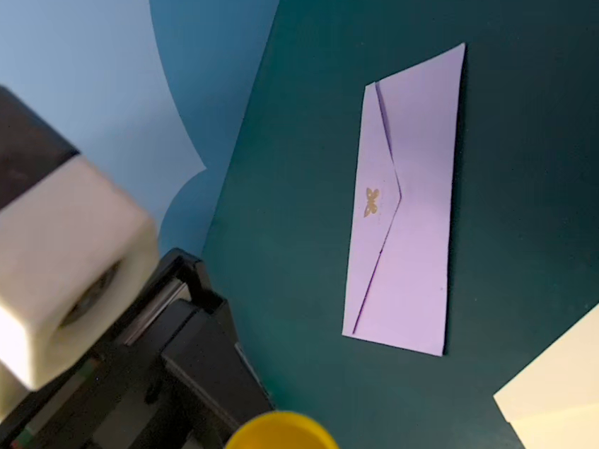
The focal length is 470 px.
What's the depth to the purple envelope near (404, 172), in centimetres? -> 39.4
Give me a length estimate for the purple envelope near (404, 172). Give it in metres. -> 0.218
